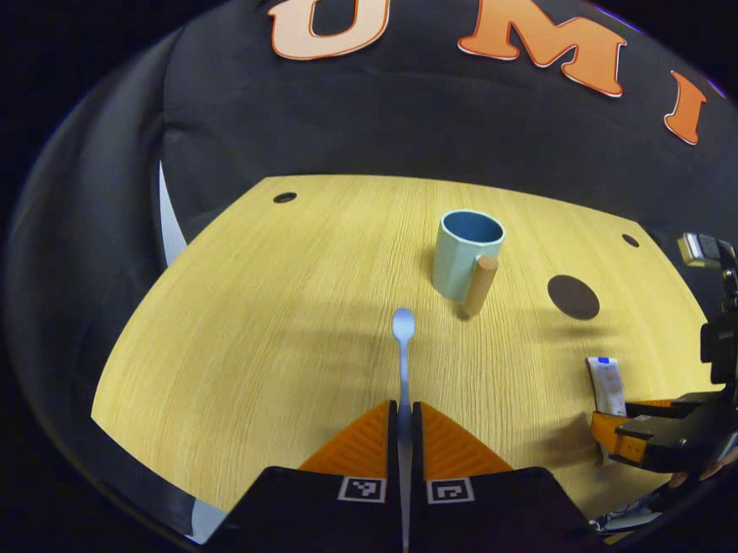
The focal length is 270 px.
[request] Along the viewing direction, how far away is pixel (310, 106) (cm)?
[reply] 53.3 cm
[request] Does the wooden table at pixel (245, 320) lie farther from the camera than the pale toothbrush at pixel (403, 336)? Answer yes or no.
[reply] Yes
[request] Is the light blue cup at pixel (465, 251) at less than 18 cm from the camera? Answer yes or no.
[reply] No
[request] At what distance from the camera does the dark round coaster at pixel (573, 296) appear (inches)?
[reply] 13.3 in
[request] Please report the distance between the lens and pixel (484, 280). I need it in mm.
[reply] 264 mm
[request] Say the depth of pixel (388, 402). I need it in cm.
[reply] 13.4 cm
